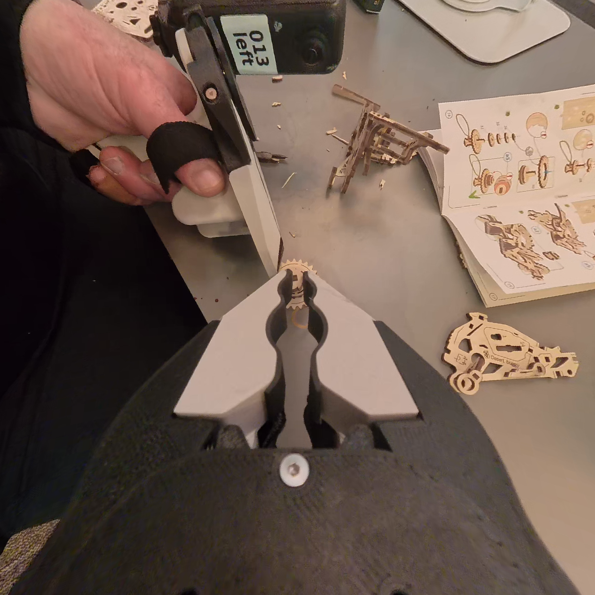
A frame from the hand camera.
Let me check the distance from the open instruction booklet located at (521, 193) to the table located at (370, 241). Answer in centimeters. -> 14.6
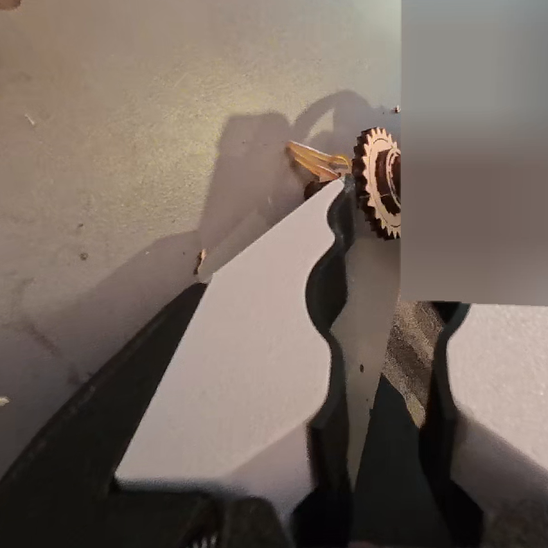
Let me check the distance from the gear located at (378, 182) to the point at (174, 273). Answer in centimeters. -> 6.2
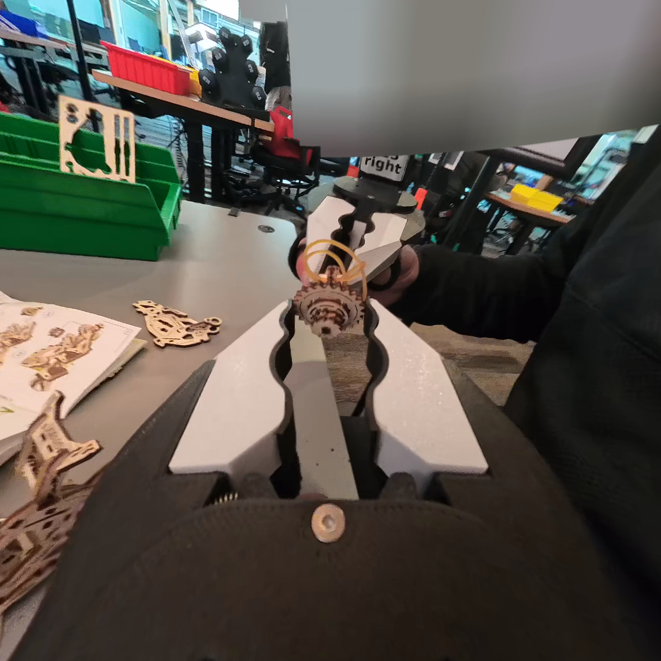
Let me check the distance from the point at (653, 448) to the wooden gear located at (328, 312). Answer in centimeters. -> 15.6
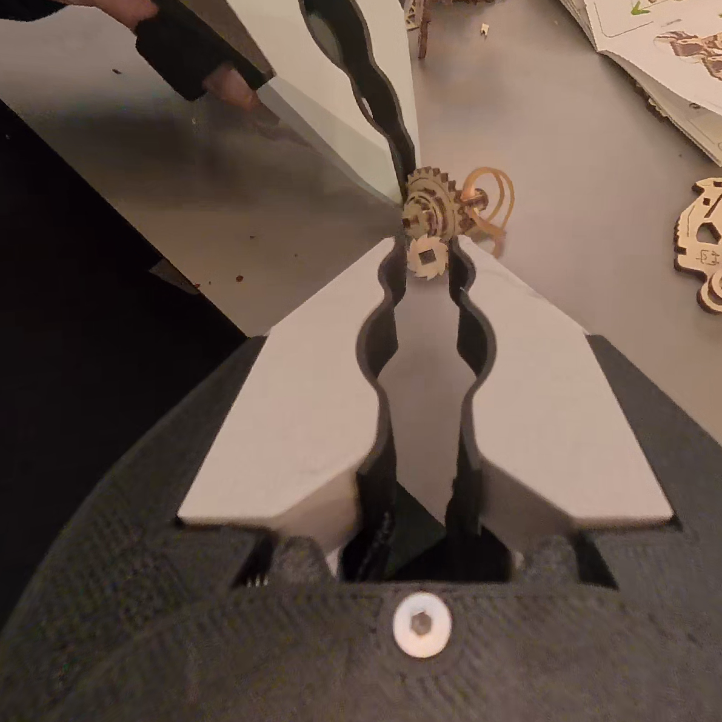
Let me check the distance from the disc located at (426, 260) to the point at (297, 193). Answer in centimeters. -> 8.4
